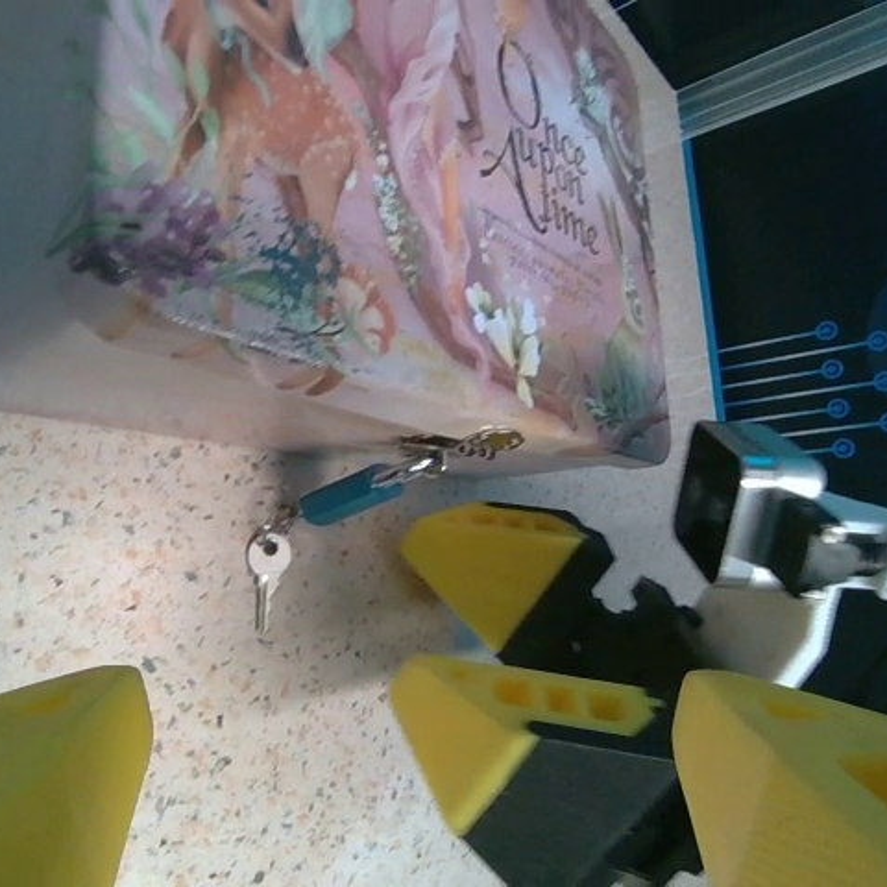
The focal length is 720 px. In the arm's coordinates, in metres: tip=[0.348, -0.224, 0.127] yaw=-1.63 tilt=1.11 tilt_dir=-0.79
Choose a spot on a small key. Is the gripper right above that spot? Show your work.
Small key: pixel (263, 575)
Going straight down, the gripper lands at: (5, 670)
Gap right in the image ≈ 0.074 m
Gap up in the image ≈ 0.026 m
Image right, in the arm's axes = (cos(yaw), sin(yaw)) = (cos(-1.63), sin(-1.63)) = (-0.059, -0.998)
Image up, in the arm's axes = (-sin(yaw), cos(yaw)) = (0.998, -0.059)
Move = gap right × image right + gap up × image up = 0.074 × (-0.059, -0.998) + 0.026 × (0.998, -0.059) = (0.022, -0.075) m
Goal = tip + move = (0.348, -0.224) + (0.022, -0.075) = (0.370, -0.299) m
Length of the move = √(0.022² + (-0.075)²) = 0.078 m
Lined up (within 0.02 m)? 0.078 ≥ 0.02, so no
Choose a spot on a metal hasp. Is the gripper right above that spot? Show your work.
Metal hasp: pixel (461, 446)
Going straight down, the gripper lands at: (5, 670)
Gap right in the image ≈ 0.080 m
Gap up in the image ≈ 0.059 m
Image right, in the arm's axes = (cos(yaw), sin(yaw)) = (cos(-1.63), sin(-1.63)) = (-0.059, -0.998)
Image up, in the arm's axes = (-sin(yaw), cos(yaw)) = (0.998, -0.059)
Move = gap right × image right + gap up × image up = 0.080 × (-0.059, -0.998) + 0.059 × (0.998, -0.059) = (0.054, -0.083) m
Goal = tip + move = (0.348, -0.224) + (0.054, -0.083) = (0.402, -0.307) m
Length of the move = √(0.054² + (-0.083)²) = 0.099 m
Lined up (within 0.02 m)? 0.099 ≥ 0.02, so no
